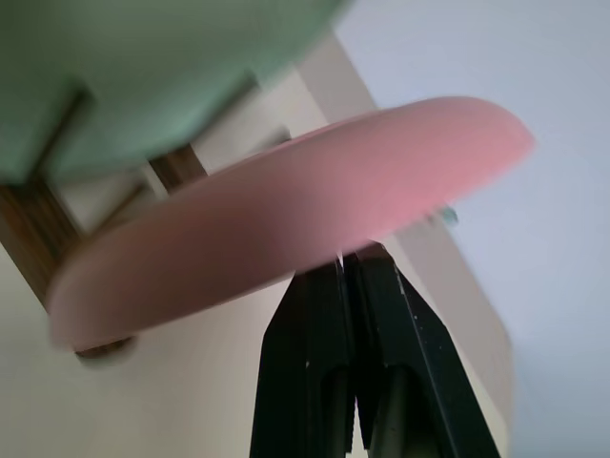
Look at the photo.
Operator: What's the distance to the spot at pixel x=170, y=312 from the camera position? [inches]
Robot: 2.7 inches
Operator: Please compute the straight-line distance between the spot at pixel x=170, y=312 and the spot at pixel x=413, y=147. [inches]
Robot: 2.2 inches
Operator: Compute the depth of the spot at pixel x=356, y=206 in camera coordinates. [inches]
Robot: 2.7 inches
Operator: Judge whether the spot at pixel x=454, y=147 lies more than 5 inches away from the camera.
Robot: no
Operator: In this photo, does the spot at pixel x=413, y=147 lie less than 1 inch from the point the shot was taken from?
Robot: no
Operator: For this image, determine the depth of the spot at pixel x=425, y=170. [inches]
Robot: 2.9 inches
